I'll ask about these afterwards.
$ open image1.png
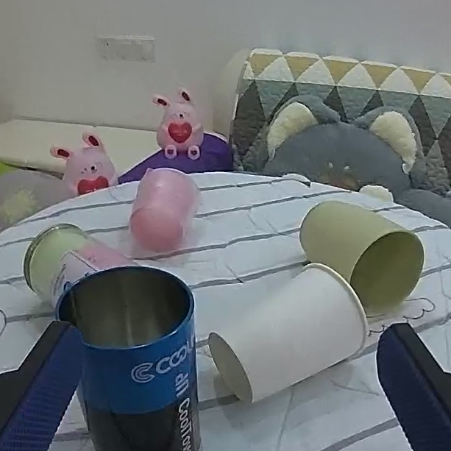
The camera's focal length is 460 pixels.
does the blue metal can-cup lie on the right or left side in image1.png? left
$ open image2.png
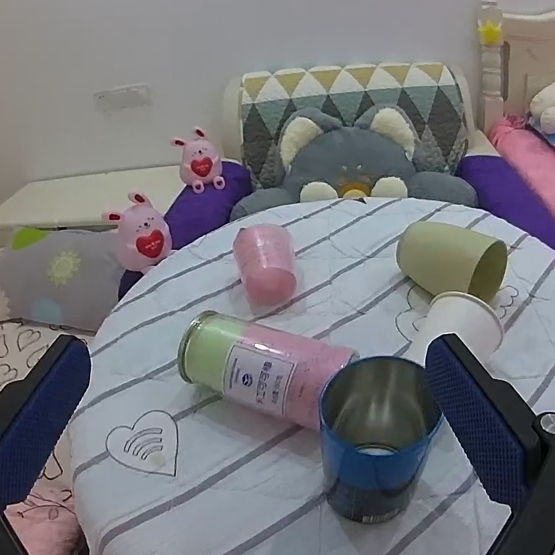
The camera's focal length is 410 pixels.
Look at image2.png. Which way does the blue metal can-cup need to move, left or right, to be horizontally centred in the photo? left
